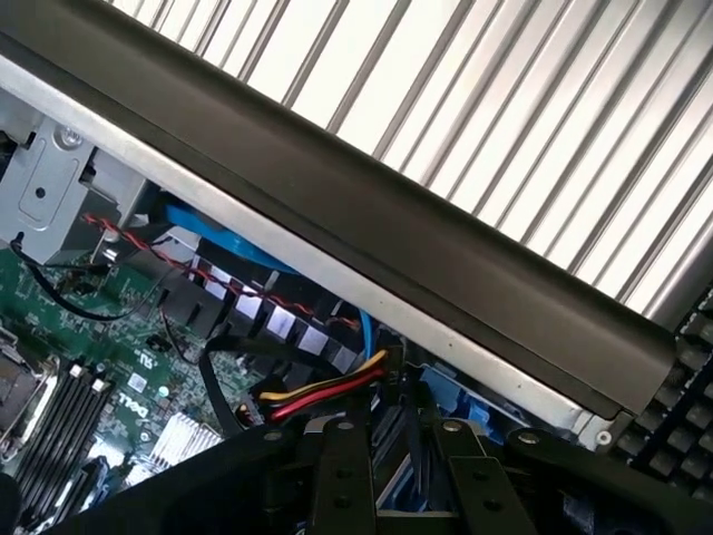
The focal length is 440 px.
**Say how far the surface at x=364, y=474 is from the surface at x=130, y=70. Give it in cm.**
16.1cm

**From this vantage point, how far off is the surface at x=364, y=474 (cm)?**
8.2cm

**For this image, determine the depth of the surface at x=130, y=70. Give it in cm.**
16.0cm

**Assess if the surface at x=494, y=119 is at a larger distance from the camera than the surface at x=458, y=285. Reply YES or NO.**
YES

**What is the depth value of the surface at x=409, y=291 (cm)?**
15.5cm

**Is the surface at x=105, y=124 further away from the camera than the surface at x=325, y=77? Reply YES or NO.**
NO

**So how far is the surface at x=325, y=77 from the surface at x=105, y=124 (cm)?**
19.8cm

